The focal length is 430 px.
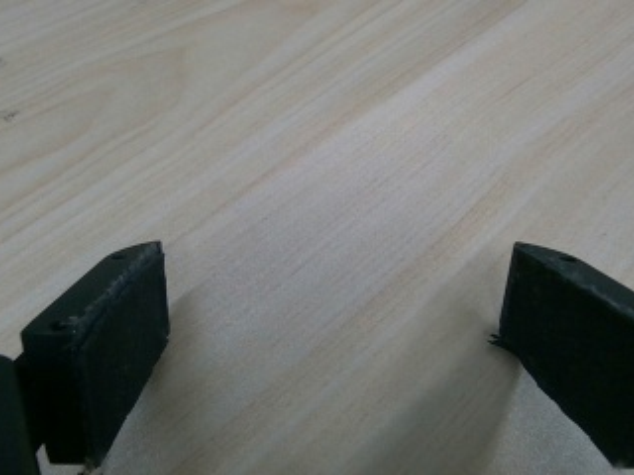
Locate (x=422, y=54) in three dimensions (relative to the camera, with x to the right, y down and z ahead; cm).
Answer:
(3.7, -6.4, 15.2)

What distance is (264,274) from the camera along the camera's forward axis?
0.361ft

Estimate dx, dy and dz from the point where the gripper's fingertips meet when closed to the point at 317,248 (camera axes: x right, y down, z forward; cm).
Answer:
(-0.4, -0.5, 0.0)

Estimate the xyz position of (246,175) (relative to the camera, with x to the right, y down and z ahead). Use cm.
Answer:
(-2.1, -1.8, 12.4)

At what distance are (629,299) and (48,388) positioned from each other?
0.089m

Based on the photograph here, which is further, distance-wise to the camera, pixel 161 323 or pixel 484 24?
pixel 484 24

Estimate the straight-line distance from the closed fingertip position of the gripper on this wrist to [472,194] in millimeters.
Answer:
46

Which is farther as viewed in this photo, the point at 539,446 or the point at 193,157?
the point at 193,157

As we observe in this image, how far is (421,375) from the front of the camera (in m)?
0.100

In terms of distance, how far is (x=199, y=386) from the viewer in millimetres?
96

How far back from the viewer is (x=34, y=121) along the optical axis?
13.0 cm

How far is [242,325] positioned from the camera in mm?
103

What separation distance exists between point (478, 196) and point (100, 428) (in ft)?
0.352

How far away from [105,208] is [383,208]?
0.253 ft

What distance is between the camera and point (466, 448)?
9.4cm

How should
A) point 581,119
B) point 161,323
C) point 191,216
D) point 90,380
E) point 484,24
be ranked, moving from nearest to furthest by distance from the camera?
point 90,380 < point 161,323 < point 191,216 < point 581,119 < point 484,24

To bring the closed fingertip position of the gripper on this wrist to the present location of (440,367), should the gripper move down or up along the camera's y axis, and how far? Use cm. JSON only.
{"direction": "down", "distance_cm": 2.3}

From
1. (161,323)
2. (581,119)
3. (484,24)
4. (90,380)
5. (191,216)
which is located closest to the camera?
(90,380)

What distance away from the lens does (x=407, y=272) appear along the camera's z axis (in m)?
0.112

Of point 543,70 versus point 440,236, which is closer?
point 440,236

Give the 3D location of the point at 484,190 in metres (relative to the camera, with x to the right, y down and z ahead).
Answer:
(0.048, -0.013, 0.125)

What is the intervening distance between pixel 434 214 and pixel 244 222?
53 millimetres

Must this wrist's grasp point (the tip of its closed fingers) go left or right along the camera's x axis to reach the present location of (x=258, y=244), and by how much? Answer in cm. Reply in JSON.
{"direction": "left", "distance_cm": 2.0}

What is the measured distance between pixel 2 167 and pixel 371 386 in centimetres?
12.1

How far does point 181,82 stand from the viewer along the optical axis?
141 millimetres

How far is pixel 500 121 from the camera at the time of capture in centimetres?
13.8

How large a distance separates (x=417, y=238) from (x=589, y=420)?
5.7cm
